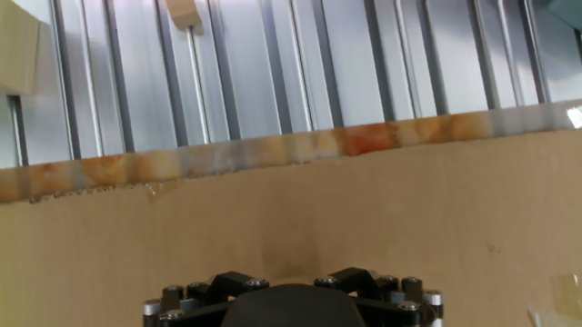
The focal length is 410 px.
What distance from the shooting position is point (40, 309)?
0.959ft

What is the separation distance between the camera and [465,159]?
0.309 meters

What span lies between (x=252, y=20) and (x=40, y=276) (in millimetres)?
245

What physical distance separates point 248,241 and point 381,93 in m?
0.151

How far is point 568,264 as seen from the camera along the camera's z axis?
303 millimetres

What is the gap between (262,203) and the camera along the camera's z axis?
0.303 m

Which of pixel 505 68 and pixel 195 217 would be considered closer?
pixel 195 217

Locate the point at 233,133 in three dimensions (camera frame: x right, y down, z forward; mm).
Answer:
(-47, -27, 314)

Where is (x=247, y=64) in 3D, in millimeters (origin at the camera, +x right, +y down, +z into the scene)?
(-36, -82, 318)

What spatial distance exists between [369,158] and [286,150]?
6.3 centimetres

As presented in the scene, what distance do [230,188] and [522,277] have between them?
224 mm

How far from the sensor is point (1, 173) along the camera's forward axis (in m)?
0.305

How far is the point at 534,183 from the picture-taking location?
1.011 ft

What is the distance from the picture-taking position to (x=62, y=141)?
311 millimetres

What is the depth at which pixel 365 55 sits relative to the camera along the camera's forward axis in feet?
1.049

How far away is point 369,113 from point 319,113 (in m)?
0.039

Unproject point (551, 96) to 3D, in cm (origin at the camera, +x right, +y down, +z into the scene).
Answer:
(20.0, -5.7, 32.0)

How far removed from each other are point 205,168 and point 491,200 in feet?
0.703

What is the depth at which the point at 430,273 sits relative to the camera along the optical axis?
30.0 cm
